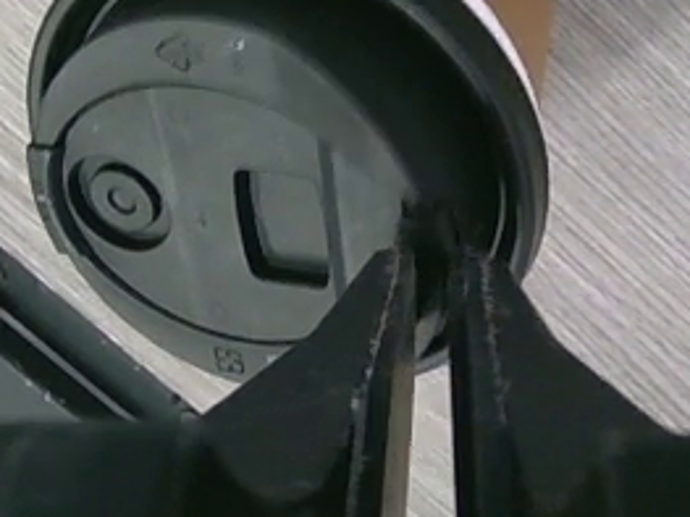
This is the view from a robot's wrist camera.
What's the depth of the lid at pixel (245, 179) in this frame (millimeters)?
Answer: 157
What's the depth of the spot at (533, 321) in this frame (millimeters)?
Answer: 112
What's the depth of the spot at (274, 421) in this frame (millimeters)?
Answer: 87
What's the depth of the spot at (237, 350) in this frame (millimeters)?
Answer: 179
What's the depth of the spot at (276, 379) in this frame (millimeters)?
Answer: 97
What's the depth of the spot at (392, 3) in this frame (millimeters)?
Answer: 142
